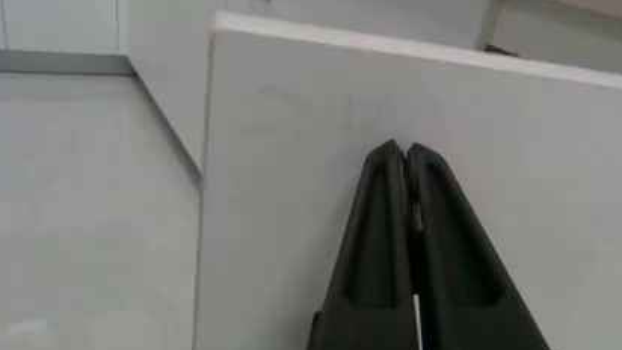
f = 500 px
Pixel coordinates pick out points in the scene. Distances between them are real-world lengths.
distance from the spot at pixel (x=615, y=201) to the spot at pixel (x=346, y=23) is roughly 69.2 cm
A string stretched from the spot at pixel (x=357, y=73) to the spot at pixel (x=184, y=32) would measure 141.3 cm.
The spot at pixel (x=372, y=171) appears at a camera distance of 10.2 cm.
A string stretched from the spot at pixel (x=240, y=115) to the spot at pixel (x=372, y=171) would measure 3.3 cm.
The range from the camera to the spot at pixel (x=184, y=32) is 142.8 cm.
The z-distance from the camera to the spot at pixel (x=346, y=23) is 77.6 cm.
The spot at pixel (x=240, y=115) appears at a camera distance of 11.3 cm.
